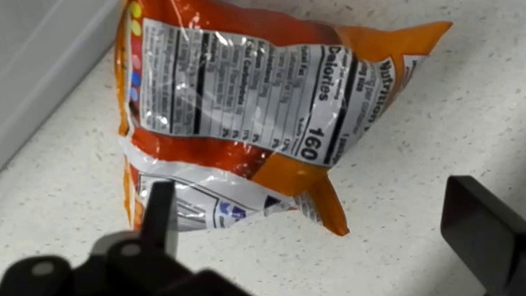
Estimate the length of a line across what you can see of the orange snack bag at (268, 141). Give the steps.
Real span ≈ 7.2 cm
Edges: (259, 213), (286, 14)
Span in pixels = √((286 − 259)² + (213 − 14)²) = 201 px
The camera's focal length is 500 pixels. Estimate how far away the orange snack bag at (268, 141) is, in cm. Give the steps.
Depth = focal length × real span / span in pixels = 500 × 7.2 / 201 = 17.9 cm
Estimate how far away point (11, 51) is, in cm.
19.1
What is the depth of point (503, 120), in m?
0.259
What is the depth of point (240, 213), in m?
0.188
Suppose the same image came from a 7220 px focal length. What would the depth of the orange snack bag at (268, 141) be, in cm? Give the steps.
Depth = focal length × real span / span in pixels = 7220 × 7.2 / 201 = 258.6 cm
